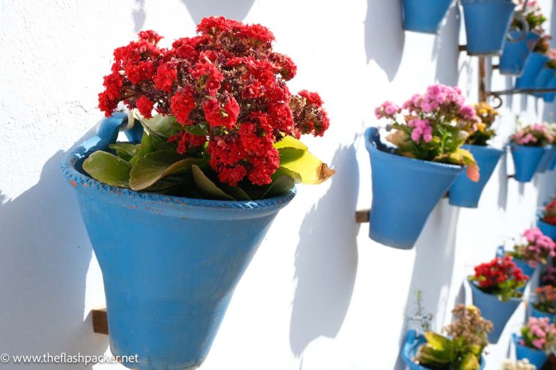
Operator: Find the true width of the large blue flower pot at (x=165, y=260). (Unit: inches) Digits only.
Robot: 7
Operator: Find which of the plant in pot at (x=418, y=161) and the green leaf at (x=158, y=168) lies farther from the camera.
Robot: plant in pot
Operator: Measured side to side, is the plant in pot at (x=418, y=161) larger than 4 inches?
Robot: Yes.
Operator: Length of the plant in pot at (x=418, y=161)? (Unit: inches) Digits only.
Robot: 10
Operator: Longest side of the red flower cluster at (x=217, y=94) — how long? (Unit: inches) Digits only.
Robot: 7
